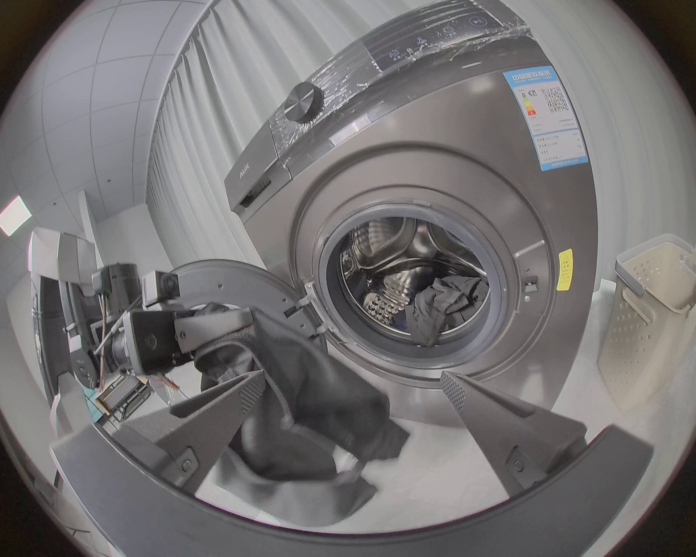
**Question:** Which sits further from the lens, the washing machine at (435, 168) or the open door at (216, 279)?
**Answer:** the open door

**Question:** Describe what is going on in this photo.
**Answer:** A robot arm's gripper is holding a dark garment in front of an open front-loading washing machine, with more dark fabric lying inside the drum. The view is a wide fisheye one, with the jaws of another gripper in the foreground. A pale laundry basket stands to the right, and light curtains hang behind the machine.

**Question:** Work out how far the surface at (327, 236) is from the camera's viewpoint.
**Answer:** ~0.308 meters

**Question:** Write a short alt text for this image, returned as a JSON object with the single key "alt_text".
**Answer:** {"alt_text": "Fisheye view of a robot gripper holding dark clothing beside an open front-loading washing machine"}

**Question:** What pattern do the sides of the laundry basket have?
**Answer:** They are dotted with small round holes.

